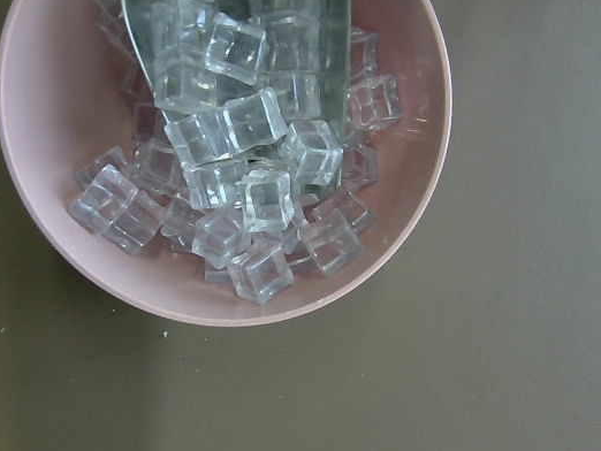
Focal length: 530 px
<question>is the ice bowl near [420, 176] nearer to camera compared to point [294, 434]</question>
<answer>yes</answer>
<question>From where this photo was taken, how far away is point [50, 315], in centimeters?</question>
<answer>32.6 centimeters</answer>
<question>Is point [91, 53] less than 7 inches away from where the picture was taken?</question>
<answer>no</answer>
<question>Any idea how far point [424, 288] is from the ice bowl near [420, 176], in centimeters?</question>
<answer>11.4 centimeters</answer>
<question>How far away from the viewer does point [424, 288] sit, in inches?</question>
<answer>13.7 inches</answer>
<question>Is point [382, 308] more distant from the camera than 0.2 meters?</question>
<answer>yes</answer>
